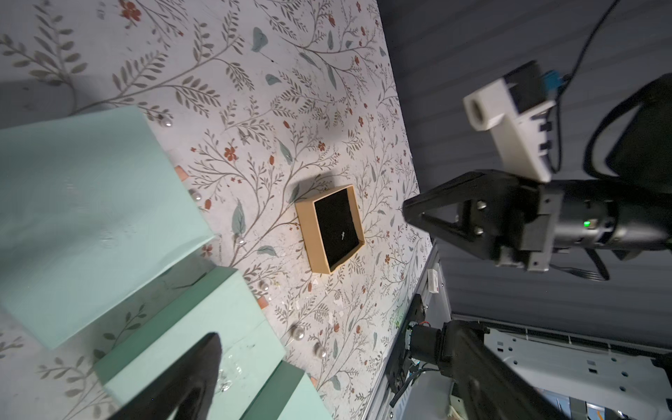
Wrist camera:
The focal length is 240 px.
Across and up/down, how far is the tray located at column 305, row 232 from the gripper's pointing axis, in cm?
3.6 cm left, 6.6 cm down
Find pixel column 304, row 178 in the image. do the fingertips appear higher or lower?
lower
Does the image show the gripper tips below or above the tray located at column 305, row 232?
below
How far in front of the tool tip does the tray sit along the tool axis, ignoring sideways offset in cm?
approximately 18.3 cm
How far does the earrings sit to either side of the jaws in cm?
4.2 cm left
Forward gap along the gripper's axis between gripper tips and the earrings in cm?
approximately 11.7 cm
